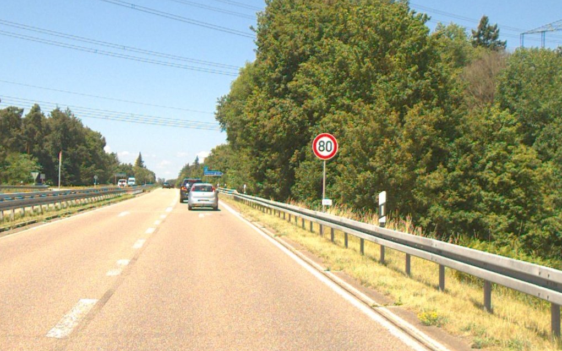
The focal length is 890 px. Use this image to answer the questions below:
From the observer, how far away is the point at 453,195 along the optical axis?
37537 millimetres

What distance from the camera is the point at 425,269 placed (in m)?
16.5

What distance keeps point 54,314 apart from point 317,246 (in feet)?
36.8

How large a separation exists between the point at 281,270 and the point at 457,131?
31477 mm

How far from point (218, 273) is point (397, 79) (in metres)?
28.6

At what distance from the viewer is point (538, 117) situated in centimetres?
6699

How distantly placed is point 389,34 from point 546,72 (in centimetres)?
2191

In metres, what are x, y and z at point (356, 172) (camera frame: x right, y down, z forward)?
(3.05, -0.11, 36.44)

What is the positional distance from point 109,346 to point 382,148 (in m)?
28.1

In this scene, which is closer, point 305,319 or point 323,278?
point 305,319

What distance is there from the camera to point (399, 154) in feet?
118

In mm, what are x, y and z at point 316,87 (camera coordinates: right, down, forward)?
(1817, -4375, 46346)

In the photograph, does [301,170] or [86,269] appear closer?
[86,269]

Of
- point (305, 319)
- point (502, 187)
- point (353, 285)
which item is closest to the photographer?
point (305, 319)

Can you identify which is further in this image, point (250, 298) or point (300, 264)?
point (300, 264)

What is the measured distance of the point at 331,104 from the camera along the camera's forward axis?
4377 cm

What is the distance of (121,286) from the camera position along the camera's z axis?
13.1m

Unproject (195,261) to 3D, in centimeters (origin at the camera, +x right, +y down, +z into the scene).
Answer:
(-172, 163, 1769)

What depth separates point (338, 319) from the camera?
10.2 meters

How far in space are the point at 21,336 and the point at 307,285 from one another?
591 centimetres

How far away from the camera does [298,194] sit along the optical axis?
147 ft

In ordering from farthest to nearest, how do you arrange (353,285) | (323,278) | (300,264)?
(300,264), (323,278), (353,285)

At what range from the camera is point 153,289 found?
12802 millimetres
